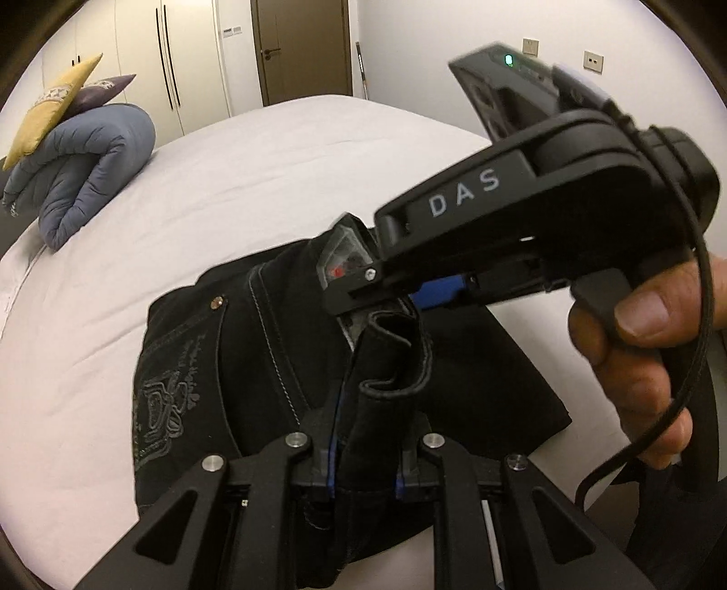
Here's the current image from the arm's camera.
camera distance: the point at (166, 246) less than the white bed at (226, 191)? yes
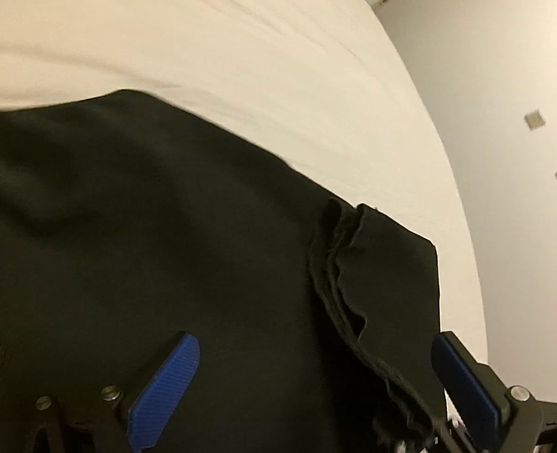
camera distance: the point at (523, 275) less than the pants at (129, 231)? no
